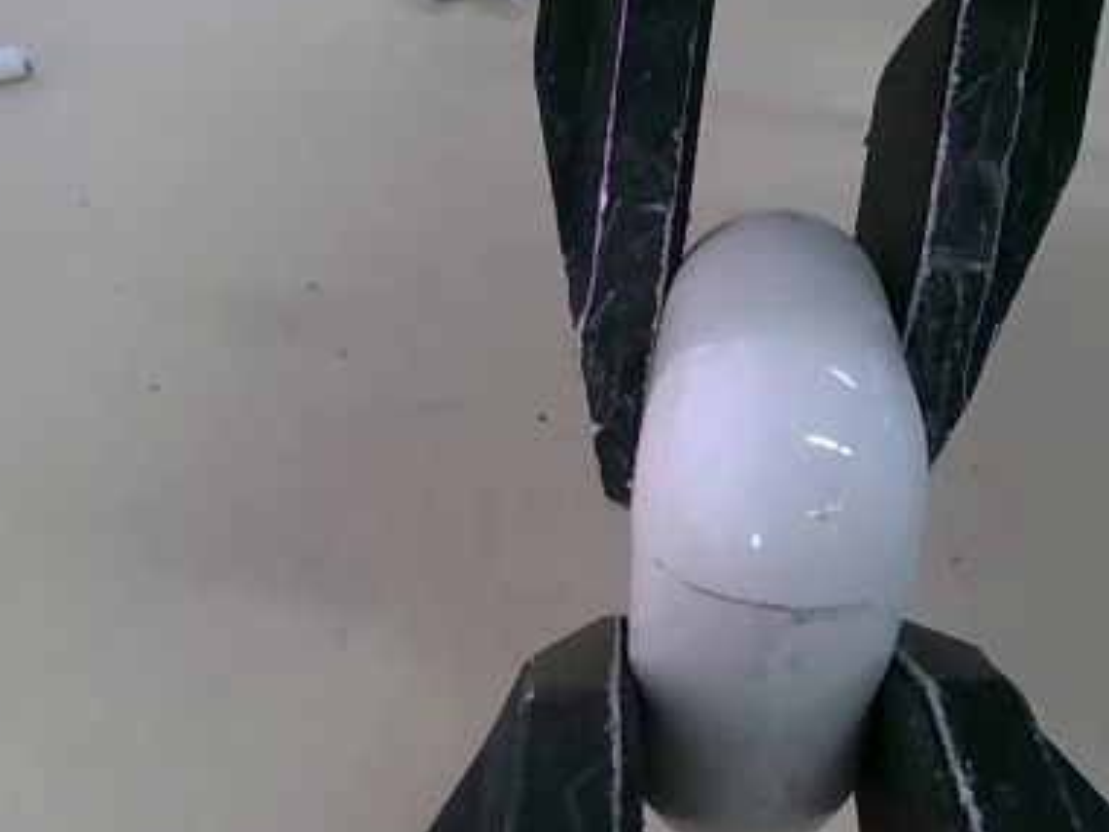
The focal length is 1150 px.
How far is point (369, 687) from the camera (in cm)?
15.1
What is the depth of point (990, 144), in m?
0.10
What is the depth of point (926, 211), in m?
0.10
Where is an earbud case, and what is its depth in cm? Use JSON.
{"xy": [774, 582], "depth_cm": 7.2}
